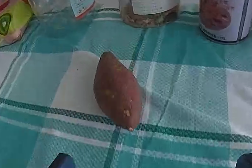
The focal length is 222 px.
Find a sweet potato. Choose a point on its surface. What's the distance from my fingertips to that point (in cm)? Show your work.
Where the fingertips would meet: pixel (156, 156), depth ~ 12.9 cm
Sweet potato: pixel (118, 92), depth ~ 16.9 cm
Forward = object depth - fingertip depth = 16.9 - 12.9 = 4.0 cm
Right of the fingertips ~ -2.9 cm
Down from the fingertips ~ -3.8 cm
Total distance = sqrt(forward**2 + right**2 + down**2) = sqrt(4.0**2 + (-2.9)**2 + (-3.8)**2) = 6.2 cm
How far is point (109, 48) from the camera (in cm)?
24.7
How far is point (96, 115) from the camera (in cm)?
19.9
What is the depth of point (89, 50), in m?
0.249
